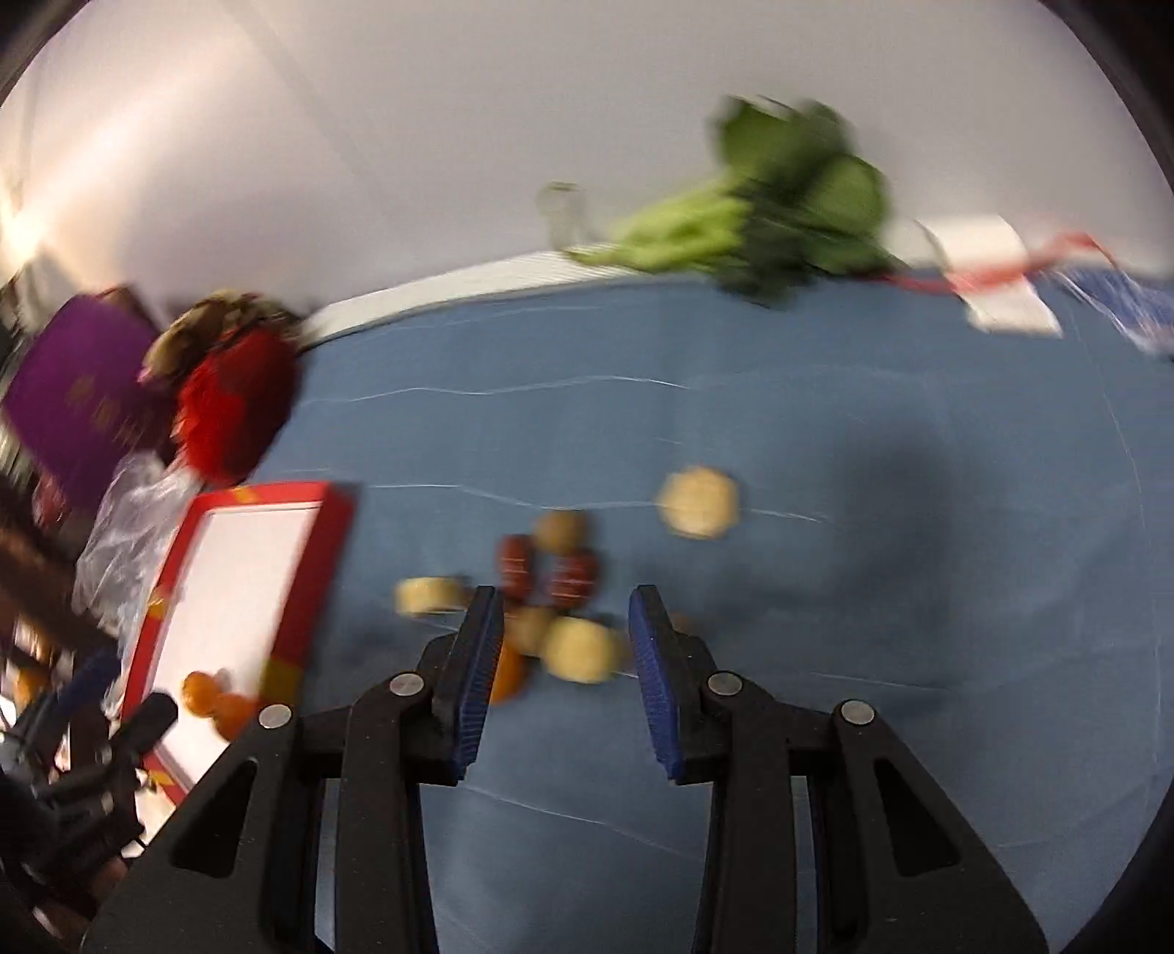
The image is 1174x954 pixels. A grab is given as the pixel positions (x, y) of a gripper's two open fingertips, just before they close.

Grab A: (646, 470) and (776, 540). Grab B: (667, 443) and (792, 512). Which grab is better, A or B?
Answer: A

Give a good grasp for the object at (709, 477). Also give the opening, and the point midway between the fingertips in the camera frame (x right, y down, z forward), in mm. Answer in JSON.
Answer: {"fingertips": [[649, 531], [758, 489]], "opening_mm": 50, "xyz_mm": [59, 13, 184]}

